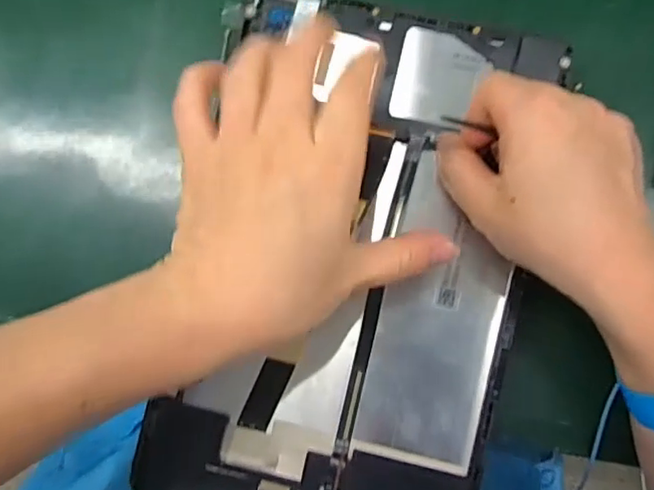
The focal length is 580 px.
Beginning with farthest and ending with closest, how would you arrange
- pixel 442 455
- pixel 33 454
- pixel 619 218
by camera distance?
pixel 442 455
pixel 619 218
pixel 33 454

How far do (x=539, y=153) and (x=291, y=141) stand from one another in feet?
0.285

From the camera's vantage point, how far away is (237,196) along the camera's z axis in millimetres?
187

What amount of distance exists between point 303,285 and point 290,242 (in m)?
0.014

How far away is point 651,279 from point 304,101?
0.137m

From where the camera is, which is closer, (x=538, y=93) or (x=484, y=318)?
(x=538, y=93)

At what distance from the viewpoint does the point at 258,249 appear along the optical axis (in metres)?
0.180

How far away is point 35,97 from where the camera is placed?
1.021ft

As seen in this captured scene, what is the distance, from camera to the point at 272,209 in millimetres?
182

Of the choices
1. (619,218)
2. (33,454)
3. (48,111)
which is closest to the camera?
(33,454)

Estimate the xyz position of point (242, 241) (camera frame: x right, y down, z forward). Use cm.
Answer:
(-2.6, -0.1, 18.1)

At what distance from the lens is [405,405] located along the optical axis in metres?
0.253

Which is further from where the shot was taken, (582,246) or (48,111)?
(48,111)

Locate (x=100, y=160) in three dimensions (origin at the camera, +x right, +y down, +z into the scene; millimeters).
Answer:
(-115, -43, 303)

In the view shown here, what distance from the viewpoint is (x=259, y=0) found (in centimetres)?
27.2

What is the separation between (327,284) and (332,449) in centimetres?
9.8

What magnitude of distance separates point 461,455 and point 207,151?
16.6 cm

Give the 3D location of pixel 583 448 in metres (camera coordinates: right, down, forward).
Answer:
(0.121, 0.096, 0.263)

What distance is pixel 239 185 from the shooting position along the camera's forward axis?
0.188m

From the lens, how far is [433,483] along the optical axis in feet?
0.810

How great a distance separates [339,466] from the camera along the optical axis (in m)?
0.250

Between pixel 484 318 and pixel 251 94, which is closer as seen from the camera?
pixel 251 94

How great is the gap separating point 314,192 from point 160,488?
16.1 centimetres
